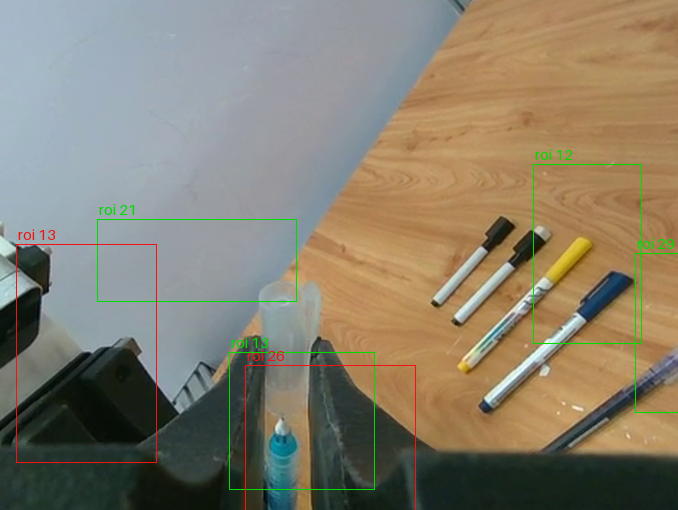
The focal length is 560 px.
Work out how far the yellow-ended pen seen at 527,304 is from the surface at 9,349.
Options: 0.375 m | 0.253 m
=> 0.375 m
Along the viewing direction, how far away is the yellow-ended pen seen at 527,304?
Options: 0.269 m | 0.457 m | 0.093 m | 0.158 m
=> 0.457 m
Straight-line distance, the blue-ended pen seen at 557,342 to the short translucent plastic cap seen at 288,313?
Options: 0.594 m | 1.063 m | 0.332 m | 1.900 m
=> 0.332 m
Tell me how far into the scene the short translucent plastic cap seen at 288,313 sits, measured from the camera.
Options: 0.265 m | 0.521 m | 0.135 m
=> 0.135 m
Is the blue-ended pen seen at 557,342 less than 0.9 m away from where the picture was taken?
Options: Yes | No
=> Yes
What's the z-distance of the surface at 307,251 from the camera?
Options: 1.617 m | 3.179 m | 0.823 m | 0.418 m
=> 0.823 m
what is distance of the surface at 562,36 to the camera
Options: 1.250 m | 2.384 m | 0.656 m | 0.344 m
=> 0.656 m
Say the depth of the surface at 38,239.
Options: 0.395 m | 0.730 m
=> 0.730 m
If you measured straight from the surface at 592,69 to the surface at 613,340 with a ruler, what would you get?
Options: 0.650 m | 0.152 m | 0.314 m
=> 0.314 m
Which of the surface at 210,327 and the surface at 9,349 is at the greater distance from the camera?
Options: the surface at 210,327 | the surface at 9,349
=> the surface at 210,327
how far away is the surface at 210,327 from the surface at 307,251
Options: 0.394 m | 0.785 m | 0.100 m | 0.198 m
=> 0.198 m
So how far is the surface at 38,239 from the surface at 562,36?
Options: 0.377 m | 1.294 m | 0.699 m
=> 0.699 m
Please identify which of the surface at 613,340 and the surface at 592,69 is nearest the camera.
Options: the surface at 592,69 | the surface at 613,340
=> the surface at 613,340
